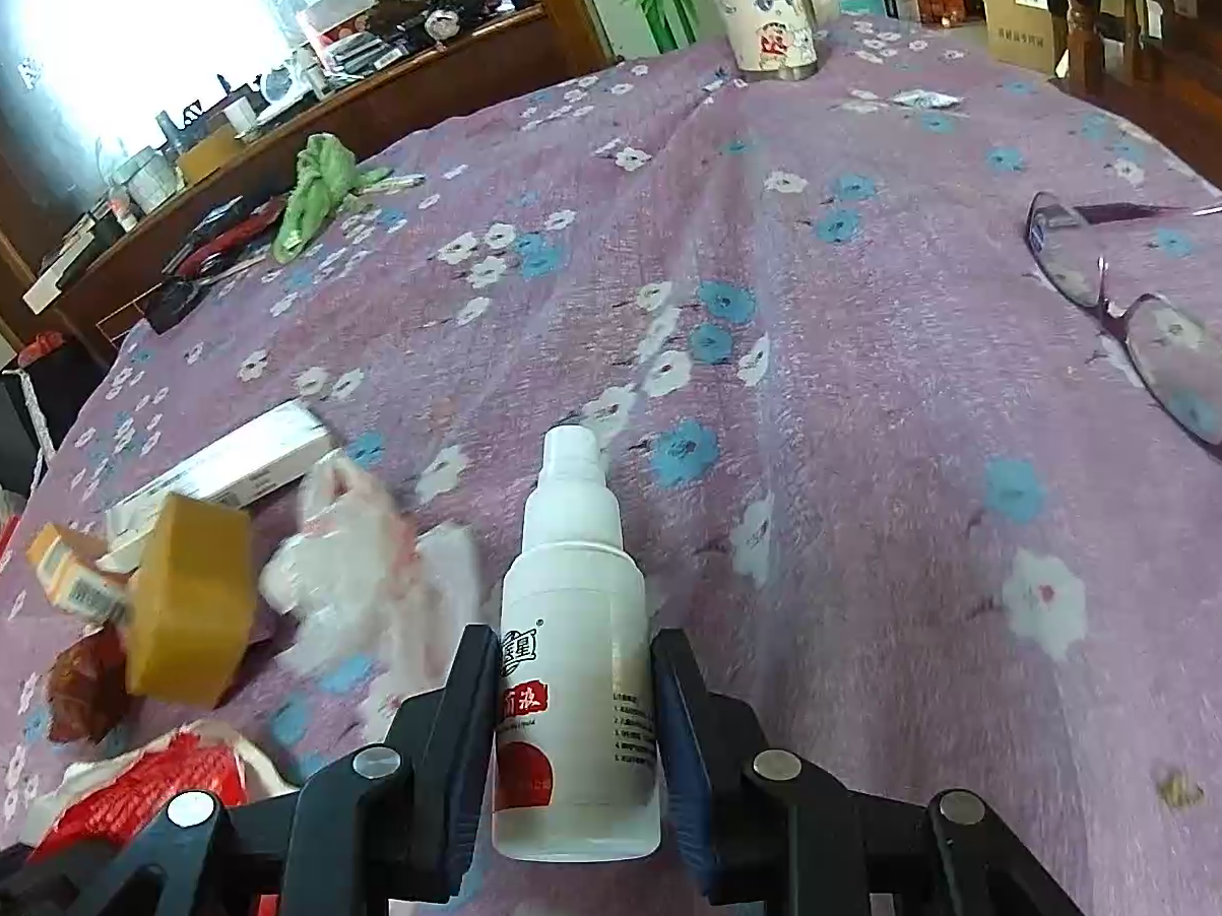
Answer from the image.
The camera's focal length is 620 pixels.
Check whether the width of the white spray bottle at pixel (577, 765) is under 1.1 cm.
no

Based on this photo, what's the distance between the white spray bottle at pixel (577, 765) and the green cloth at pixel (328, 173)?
58.9 cm

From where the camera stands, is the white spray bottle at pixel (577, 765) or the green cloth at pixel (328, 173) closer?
the white spray bottle

